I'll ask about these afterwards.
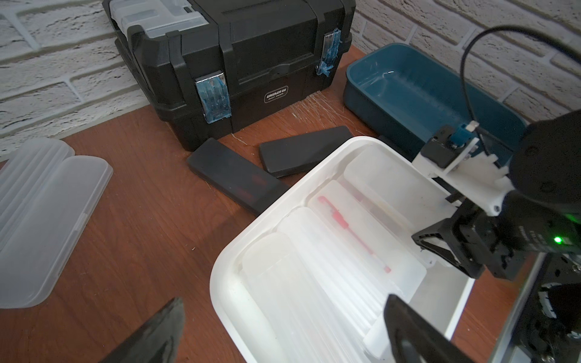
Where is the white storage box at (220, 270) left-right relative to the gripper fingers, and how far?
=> Left by 78 mm.
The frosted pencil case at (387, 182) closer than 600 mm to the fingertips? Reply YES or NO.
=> YES.
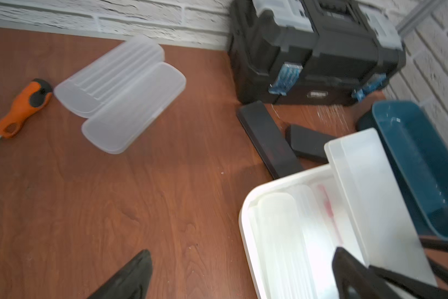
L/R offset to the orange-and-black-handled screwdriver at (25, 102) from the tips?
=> Left by 350 mm.
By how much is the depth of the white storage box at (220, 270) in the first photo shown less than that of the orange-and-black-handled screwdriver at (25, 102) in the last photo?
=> 52 mm.
